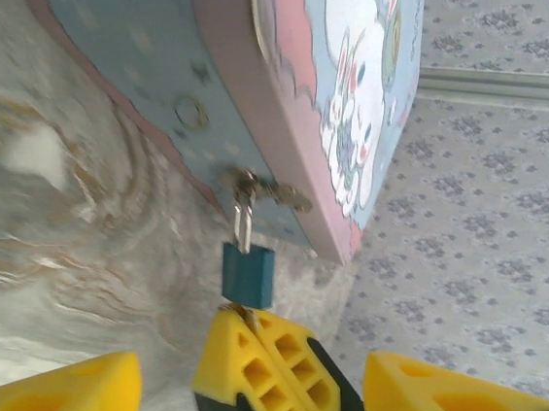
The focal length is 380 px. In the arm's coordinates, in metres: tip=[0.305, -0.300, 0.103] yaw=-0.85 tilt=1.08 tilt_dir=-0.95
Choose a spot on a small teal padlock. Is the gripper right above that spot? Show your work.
Small teal padlock: pixel (248, 263)
Spot straight below the gripper: (28, 271)
Gap right in the image ≈ 0.051 m
Gap up in the image ≈ -0.010 m (measured parallel to the ground, though from here the point appears above the landing spot)
Image right, in the arm's axes = (cos(yaw), sin(yaw)) = (cos(-0.85), sin(-0.85)) = (0.660, -0.751)
Image up, in the arm's axes = (-sin(yaw), cos(yaw)) = (0.751, 0.660)
Move = gap right · image right + gap up · image up = 0.051 · (0.660, -0.751) + (-0.010) · (0.751, 0.660) = (0.026, -0.045) m
New position = tip + move = (0.305, -0.300) + (0.026, -0.045) = (0.331, -0.345) m
Distance to move = √(0.026² + (-0.045)²) = 0.052 m
Lined up (within 0.02 m)? 0.052 ≥ 0.02, so no
